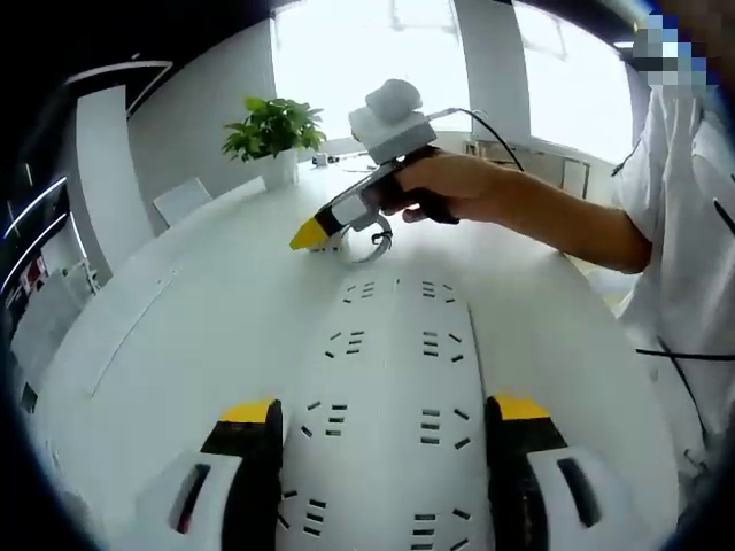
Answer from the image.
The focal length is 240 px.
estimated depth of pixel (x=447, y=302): 0.151 metres
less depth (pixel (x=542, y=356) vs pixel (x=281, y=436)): Pixel (x=281, y=436)
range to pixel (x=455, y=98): 1.607 metres
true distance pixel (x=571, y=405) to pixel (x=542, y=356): 0.043 metres
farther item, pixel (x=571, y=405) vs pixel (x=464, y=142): Pixel (x=464, y=142)
